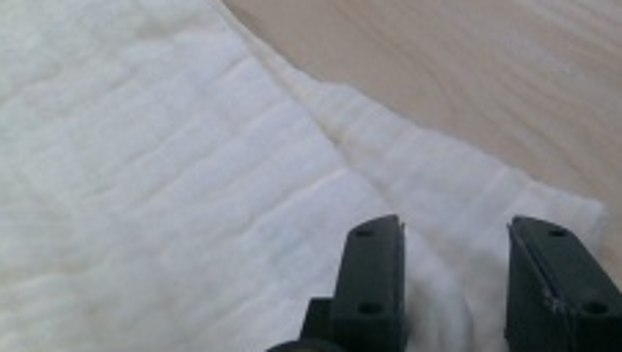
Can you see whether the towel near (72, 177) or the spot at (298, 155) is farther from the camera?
The towel near (72, 177) is the more distant one.
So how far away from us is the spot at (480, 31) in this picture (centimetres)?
Approximately 15.5 centimetres.
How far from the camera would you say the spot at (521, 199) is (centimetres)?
Looks like 10.7 centimetres.
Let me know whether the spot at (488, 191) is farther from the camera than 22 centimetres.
No
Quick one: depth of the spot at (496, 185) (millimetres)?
Estimated at 111 millimetres.
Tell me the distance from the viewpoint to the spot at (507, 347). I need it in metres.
Approximately 0.089 metres.
